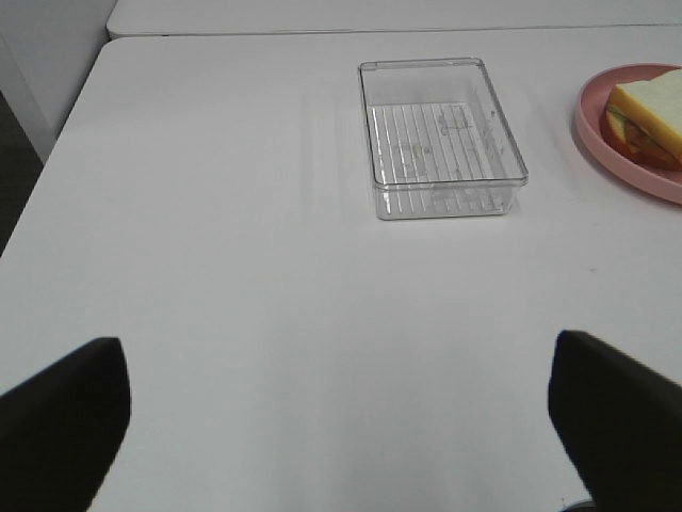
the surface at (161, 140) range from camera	55.7 cm
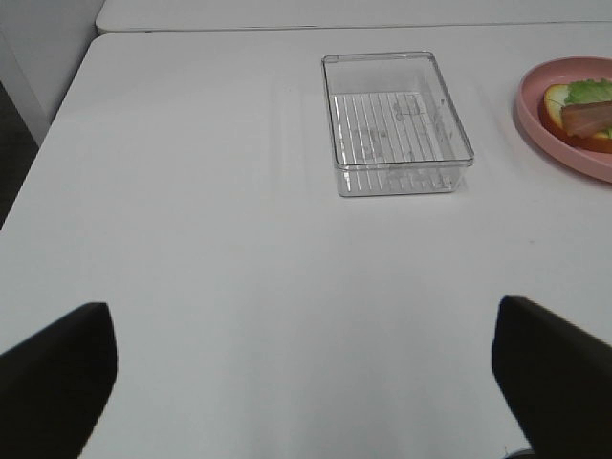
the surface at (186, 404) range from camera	34.6 cm
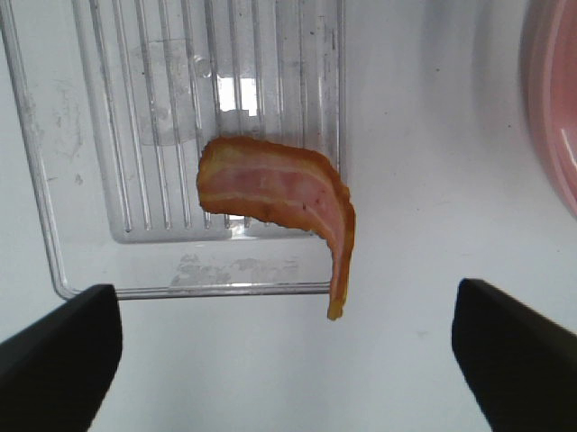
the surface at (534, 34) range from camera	21.5 cm
